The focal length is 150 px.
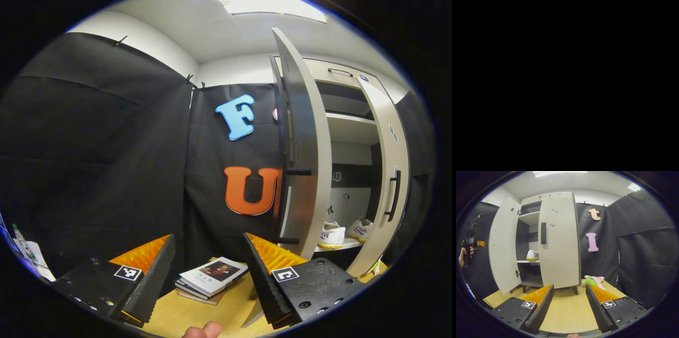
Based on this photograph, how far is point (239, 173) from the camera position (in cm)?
85.8

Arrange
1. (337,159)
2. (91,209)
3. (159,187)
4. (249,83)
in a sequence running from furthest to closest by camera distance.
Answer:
(249,83)
(159,187)
(337,159)
(91,209)

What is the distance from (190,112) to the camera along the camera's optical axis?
0.95 meters

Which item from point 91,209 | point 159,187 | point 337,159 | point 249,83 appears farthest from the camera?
point 249,83

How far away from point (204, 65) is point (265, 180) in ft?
5.84

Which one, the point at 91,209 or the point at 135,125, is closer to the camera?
the point at 91,209

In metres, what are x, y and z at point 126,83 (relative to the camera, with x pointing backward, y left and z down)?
(-0.477, 0.451, -0.461)

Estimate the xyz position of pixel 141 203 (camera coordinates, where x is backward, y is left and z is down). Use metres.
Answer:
(-0.616, 0.398, 0.188)

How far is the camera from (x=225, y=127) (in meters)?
0.93

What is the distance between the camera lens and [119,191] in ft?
1.72

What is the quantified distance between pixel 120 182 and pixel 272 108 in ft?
3.22

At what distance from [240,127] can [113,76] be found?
796mm

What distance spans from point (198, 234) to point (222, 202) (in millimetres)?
294

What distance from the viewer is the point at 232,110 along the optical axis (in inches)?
36.90

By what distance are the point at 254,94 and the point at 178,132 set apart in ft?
1.96

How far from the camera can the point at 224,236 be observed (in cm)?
80.5

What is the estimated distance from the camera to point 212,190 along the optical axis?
2.795 feet

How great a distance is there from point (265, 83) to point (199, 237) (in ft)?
4.20

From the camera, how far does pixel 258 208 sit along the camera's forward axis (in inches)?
31.03

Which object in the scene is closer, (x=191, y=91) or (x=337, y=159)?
(x=337, y=159)

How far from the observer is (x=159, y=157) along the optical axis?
71.7 centimetres

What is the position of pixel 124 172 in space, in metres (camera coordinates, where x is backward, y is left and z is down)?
(-0.552, 0.440, 0.018)
